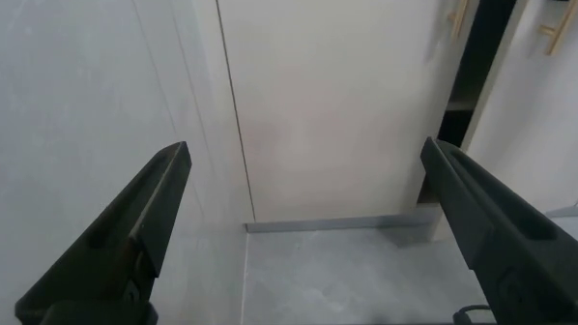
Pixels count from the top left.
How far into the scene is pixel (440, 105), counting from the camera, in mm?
608
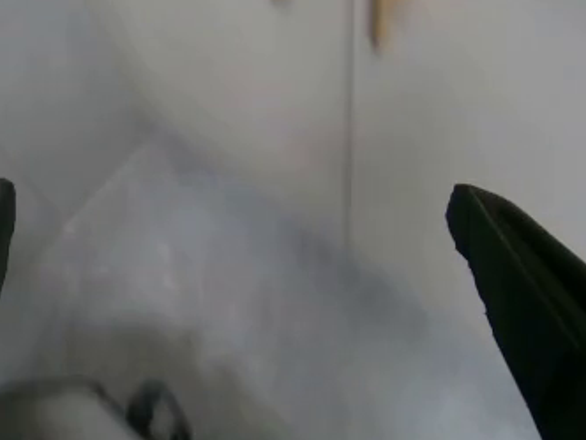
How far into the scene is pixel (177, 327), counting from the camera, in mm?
918
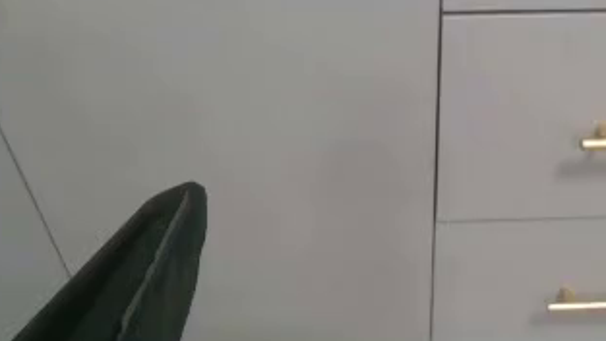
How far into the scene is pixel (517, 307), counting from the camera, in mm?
764
